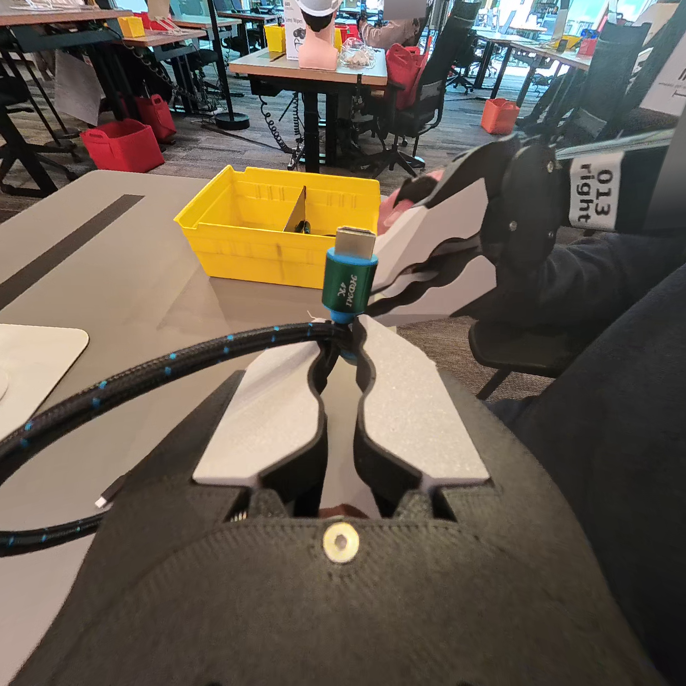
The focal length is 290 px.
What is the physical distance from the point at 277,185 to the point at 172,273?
25.0 centimetres

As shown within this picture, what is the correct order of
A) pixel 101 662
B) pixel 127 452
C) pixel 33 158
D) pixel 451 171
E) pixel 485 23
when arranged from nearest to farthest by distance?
pixel 101 662, pixel 451 171, pixel 127 452, pixel 33 158, pixel 485 23

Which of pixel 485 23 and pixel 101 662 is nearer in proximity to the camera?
pixel 101 662

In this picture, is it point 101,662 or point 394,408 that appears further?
point 394,408

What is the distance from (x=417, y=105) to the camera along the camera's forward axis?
194.7 centimetres

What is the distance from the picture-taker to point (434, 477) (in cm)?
6.3

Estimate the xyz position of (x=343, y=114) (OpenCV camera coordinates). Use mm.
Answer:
(5, -1926, 2422)

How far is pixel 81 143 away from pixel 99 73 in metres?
0.707

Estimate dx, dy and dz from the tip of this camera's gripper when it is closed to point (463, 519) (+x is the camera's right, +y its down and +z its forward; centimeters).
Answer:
(2.3, 4.4, -8.7)

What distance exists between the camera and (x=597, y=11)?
4.076 m

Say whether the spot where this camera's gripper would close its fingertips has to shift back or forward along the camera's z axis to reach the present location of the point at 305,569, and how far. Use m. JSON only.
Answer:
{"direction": "back", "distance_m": 0.097}

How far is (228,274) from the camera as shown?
1.542 feet

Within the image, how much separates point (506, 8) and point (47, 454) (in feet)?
24.356

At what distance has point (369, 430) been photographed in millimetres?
73

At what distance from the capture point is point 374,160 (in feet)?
8.177

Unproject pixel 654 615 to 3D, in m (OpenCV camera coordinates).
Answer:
(0.183, 0.161, 0.169)

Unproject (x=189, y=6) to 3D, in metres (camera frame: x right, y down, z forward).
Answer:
(-2.391, -5.246, 4.484)

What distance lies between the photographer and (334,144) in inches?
97.09

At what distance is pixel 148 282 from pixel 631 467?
2.002 ft

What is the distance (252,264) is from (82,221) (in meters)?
0.416

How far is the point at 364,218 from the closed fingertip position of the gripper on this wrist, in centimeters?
49.0

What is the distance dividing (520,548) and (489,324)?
0.337 metres

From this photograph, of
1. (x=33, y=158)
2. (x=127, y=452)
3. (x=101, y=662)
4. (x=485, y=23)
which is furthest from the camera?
(x=485, y=23)

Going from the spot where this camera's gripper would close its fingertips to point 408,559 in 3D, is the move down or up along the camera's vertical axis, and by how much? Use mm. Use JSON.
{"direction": "down", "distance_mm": 46}

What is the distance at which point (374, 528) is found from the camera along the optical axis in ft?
0.167

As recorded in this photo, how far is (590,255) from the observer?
1.003 feet

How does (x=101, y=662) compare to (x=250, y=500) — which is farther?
(x=250, y=500)
